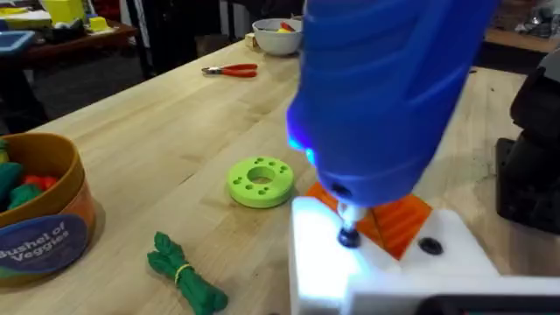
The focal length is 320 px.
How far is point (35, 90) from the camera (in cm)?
280.6
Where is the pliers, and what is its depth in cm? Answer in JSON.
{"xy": [229, 71], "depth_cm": 75.6}
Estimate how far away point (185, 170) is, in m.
0.462
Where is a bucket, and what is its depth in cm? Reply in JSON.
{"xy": [39, 214], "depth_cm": 27.5}
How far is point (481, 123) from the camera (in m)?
0.597
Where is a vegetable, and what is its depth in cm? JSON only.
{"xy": [186, 273], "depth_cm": 29.7}
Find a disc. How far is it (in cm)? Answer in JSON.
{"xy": [261, 182], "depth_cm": 43.8}
